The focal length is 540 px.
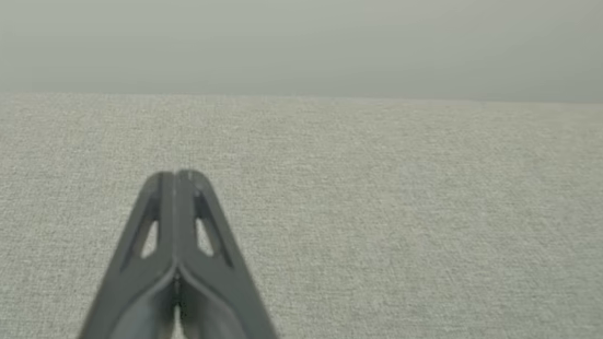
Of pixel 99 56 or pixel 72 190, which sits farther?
pixel 99 56

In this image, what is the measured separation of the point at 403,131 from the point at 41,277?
0.293m

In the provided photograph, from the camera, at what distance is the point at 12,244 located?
10.74 inches

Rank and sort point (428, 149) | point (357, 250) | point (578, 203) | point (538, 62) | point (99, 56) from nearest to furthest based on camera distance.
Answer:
point (357, 250) → point (578, 203) → point (428, 149) → point (99, 56) → point (538, 62)

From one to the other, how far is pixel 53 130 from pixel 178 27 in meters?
0.336

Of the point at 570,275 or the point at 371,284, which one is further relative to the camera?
the point at 570,275

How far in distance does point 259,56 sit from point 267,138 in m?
0.338

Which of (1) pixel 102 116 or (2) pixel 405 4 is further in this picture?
(2) pixel 405 4

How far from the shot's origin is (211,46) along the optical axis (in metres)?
0.700

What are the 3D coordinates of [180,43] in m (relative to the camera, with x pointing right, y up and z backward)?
(-0.156, 0.168, -0.690)

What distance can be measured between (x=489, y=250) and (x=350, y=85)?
45.7cm

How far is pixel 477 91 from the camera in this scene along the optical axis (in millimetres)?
795

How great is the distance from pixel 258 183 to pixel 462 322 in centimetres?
13.7

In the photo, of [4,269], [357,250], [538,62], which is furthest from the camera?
[538,62]

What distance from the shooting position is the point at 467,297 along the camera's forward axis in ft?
0.972

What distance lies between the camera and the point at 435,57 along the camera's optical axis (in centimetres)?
75.7

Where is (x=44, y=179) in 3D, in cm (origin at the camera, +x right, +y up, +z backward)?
(-16.6, -0.7, -32.5)

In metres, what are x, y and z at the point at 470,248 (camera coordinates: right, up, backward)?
(0.089, -0.043, -0.328)

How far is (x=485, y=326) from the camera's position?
0.283m

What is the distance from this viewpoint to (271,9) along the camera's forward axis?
68.5 centimetres

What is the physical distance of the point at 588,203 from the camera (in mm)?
382

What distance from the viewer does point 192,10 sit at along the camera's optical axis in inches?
26.32

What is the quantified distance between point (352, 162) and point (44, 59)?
495 mm
